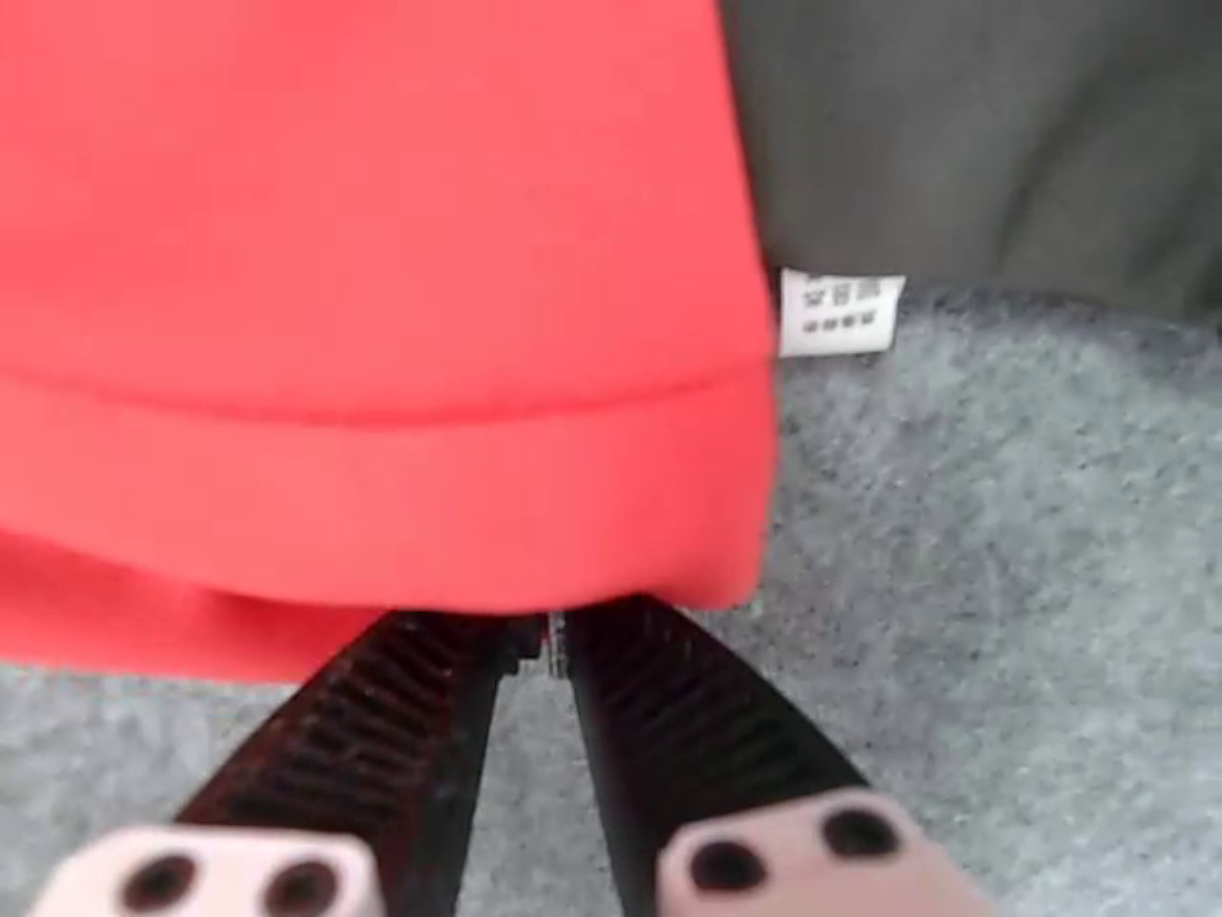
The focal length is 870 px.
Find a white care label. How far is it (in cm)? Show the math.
Position in the image: (841, 316)
Edges: (779, 313), (897, 316)
Size in the image = √((897 − 779)² + (316 − 313)²) = 118 px
Real size ≈ 1.5 cm
Depth = focal length × real size / size in the image = 870 × 1.5 / 118 = 11.1 cm
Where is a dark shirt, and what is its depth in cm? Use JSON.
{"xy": [974, 134], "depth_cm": 9.9}
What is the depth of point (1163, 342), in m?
0.12
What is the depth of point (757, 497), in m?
0.12
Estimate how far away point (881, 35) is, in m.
0.10
